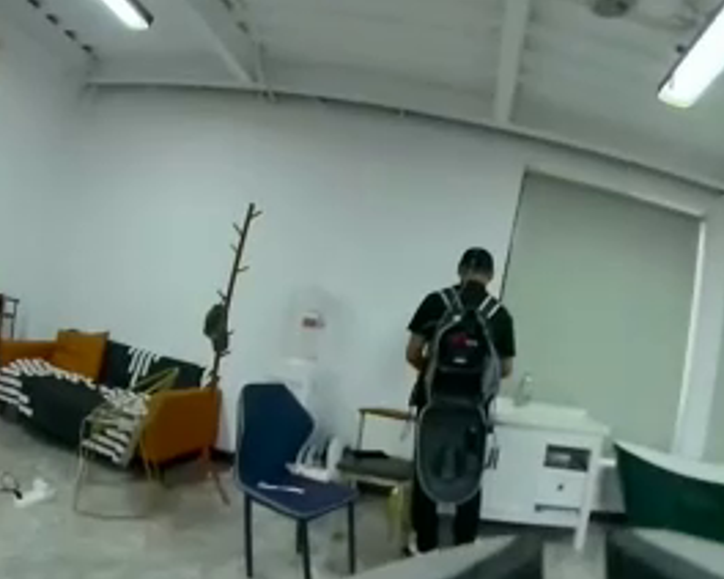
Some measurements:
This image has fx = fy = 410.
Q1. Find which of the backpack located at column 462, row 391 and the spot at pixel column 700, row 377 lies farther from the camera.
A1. The spot at pixel column 700, row 377.

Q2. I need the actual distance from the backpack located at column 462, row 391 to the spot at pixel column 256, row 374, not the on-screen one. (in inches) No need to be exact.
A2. 69 inches.

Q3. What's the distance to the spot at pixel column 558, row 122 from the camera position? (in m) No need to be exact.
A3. 2.58 meters.

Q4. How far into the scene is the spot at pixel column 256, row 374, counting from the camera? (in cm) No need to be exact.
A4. 304 centimeters.

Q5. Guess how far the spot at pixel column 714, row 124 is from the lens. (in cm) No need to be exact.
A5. 195 centimeters.

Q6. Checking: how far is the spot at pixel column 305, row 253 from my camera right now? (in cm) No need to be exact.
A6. 310 centimeters.

